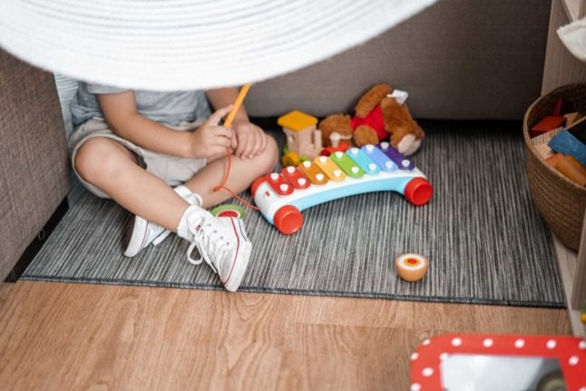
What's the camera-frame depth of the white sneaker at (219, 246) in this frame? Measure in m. 1.681 meters
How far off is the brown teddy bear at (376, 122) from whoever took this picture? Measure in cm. 199.4 centimeters
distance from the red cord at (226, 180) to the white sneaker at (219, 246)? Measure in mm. 220 millimeters
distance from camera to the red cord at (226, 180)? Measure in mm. 1872 millimeters
